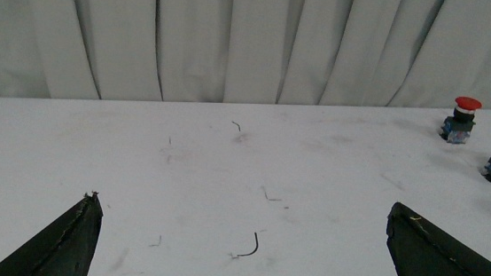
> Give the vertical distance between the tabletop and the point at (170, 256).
approximately 0.0in
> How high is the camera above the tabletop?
approximately 12.8in
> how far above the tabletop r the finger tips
approximately 10.1in
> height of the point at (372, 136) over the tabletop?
approximately 0.0in
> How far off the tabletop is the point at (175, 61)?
approximately 3.6in
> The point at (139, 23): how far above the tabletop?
approximately 6.3in
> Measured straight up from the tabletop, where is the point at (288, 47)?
approximately 4.9in
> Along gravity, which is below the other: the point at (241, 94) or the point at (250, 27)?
the point at (241, 94)
